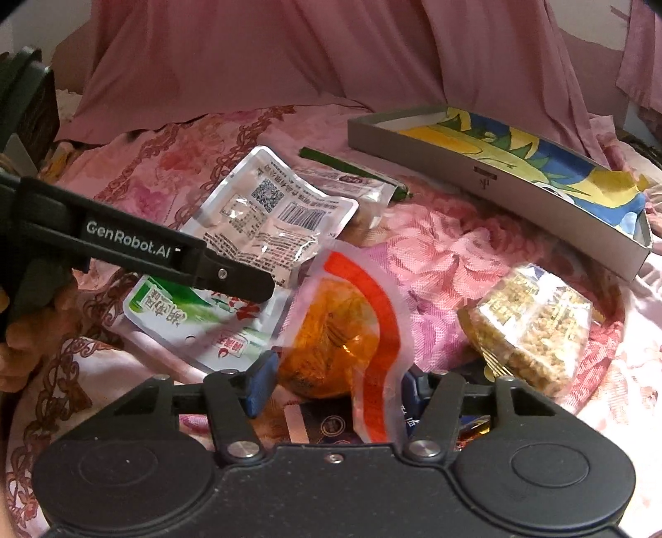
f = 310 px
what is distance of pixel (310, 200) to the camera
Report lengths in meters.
about 0.220 meters
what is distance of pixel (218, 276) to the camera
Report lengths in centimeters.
about 11.8 centimeters
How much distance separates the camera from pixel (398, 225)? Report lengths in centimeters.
about 24.7 centimeters
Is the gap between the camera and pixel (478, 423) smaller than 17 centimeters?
yes
